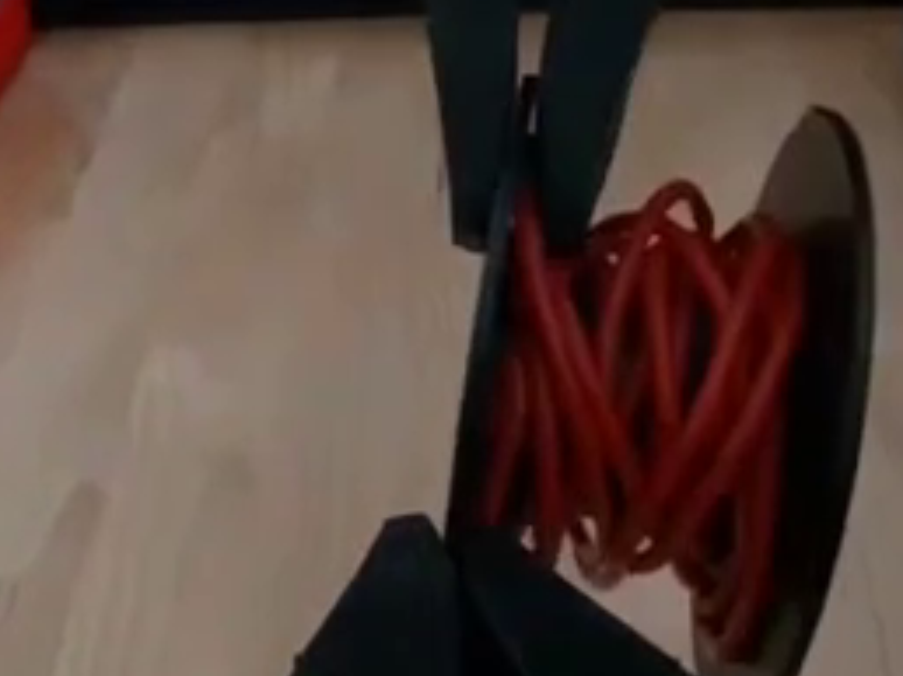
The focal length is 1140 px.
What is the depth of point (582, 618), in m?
0.083
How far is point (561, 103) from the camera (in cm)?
11.1
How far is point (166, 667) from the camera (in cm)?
27.1
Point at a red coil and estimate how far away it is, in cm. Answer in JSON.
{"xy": [652, 320], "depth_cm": 11.5}
